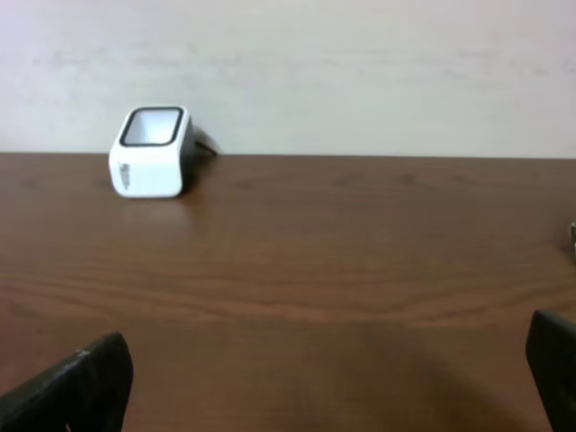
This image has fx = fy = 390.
What is the distance between the spot at pixel (157,97) and the scanner at pixel (153,151), measured point to point? A rough figure will do. 0.15 m
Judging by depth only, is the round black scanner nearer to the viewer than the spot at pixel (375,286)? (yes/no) No round black scanner in view, so I can't say.
Quick one: how much further out is the spot at pixel (222,220) than the spot at pixel (90,294)? A rough figure will do. 0.10 m
